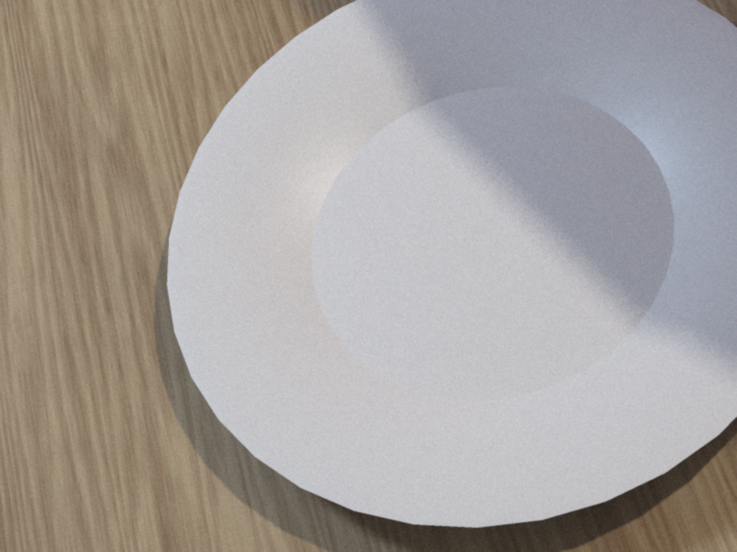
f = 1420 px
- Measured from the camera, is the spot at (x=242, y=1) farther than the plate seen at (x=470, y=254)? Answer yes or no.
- Yes
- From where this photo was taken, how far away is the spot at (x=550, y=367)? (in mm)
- ~366 millimeters
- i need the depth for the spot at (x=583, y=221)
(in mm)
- ~386 millimeters
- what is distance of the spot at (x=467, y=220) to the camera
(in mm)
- ~395 millimeters
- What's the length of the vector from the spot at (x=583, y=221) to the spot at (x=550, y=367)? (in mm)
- ~45 millimeters
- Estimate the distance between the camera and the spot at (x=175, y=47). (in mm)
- ~459 millimeters
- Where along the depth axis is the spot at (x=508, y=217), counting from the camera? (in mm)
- ~392 millimeters
